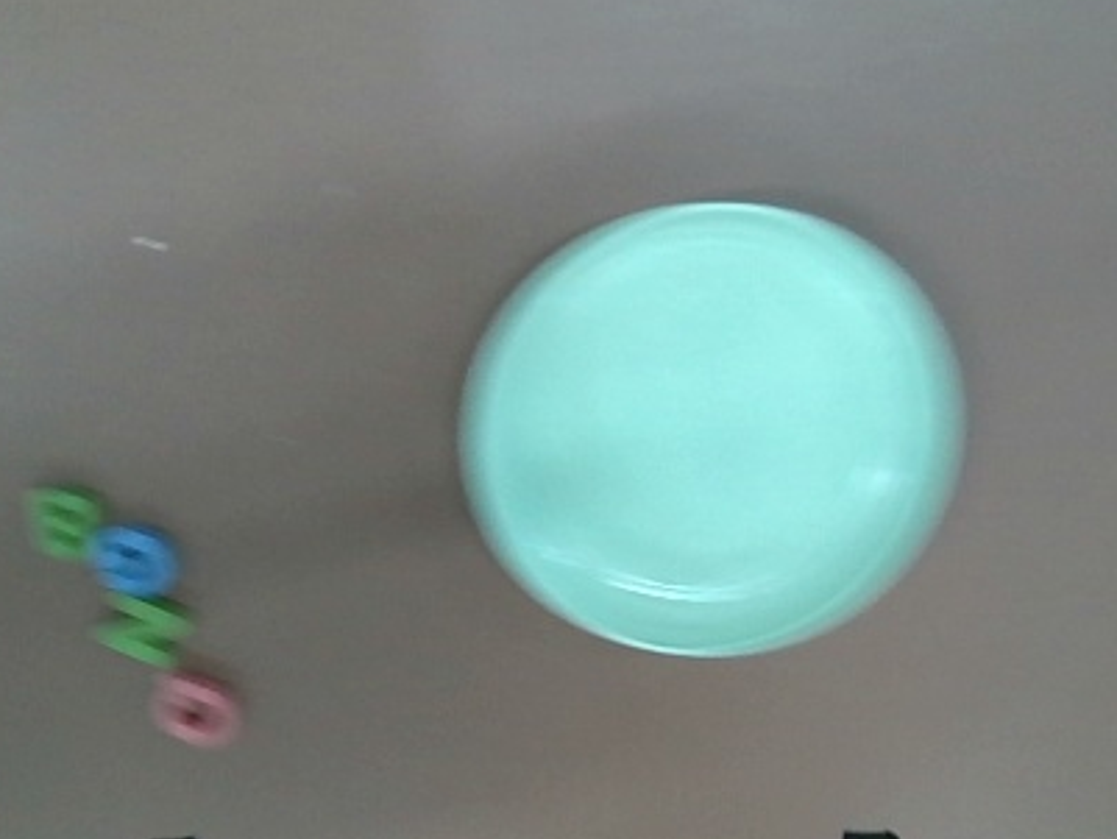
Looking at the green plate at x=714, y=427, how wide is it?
21.3 cm
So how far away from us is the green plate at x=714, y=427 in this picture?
46.9 cm
